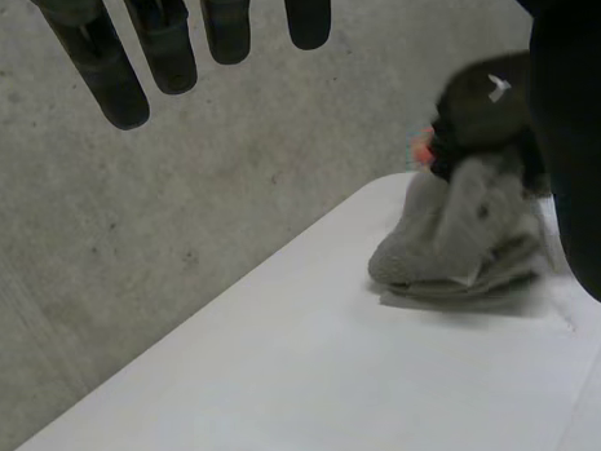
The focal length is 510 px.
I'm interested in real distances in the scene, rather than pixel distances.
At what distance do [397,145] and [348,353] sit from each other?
0.693m

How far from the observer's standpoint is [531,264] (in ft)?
1.485

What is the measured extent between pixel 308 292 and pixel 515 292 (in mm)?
265

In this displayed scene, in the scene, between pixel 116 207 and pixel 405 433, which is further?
pixel 116 207

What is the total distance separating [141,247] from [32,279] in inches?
5.47

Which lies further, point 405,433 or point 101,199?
point 101,199

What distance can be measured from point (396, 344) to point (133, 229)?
1.330 ft

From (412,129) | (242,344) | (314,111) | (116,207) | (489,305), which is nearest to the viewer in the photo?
(489,305)

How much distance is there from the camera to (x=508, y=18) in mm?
1454

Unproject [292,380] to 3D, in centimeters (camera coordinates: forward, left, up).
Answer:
(47.3, 0.7, -14.6)

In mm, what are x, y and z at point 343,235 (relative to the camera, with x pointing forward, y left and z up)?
(783, -66, -16)

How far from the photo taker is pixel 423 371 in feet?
1.336

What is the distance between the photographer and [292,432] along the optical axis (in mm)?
405

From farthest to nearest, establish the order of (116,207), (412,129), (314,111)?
(412,129)
(314,111)
(116,207)

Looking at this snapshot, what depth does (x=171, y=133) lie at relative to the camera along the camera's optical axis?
2.420ft

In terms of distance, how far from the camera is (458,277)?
0.462 m

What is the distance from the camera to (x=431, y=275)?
0.485m

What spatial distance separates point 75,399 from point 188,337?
0.153 meters

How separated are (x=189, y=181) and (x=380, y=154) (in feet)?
1.466

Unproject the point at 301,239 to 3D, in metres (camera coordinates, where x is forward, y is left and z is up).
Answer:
(0.853, -0.003, -0.024)

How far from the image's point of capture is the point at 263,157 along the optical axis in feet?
2.769

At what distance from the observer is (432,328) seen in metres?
0.457

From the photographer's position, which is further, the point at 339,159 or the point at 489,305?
the point at 339,159
